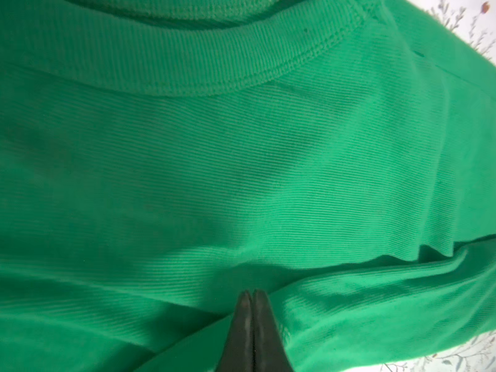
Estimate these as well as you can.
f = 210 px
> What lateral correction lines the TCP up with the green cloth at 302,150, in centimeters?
right 2.6 centimeters
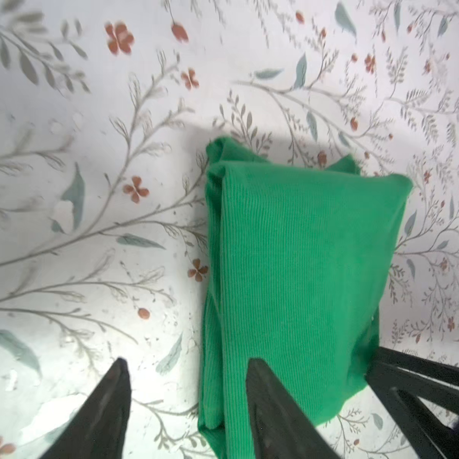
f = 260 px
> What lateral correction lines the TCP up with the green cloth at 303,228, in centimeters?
right 6.5 centimeters
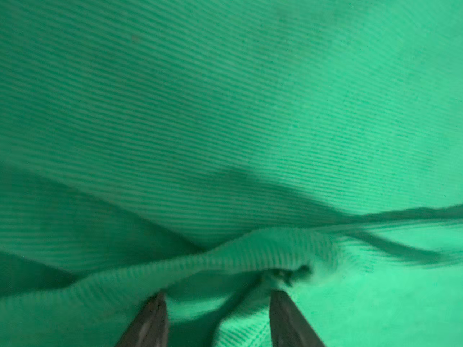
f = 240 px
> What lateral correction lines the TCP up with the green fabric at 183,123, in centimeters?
left 1.1 centimeters
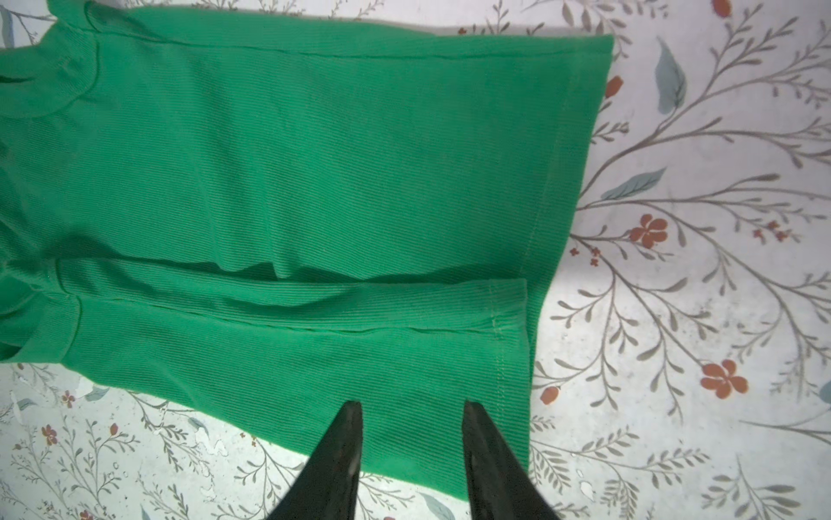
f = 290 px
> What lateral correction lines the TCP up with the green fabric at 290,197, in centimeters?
left 7.2 centimeters
